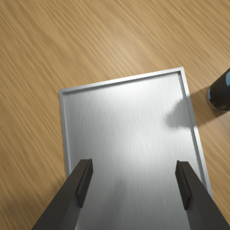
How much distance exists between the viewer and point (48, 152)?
0.305 meters

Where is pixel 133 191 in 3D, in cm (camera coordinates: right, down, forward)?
(2.9, 11.8, 26.7)

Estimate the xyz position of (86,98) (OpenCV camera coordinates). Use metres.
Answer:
(-0.048, -0.029, 0.306)

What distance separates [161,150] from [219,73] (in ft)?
0.535

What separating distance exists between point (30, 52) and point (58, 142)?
0.180 meters

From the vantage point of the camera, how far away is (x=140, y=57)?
30.4cm

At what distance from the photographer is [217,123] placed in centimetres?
26.1

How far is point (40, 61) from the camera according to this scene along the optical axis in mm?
338

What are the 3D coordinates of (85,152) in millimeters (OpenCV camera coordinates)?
(-47, 62, 290)

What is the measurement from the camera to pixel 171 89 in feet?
0.923

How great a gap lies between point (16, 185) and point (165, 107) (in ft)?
0.911

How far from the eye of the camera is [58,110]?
12.41 inches

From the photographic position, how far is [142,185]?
0.265 m

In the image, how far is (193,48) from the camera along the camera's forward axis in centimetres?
28.9

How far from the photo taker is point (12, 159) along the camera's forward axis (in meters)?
0.315
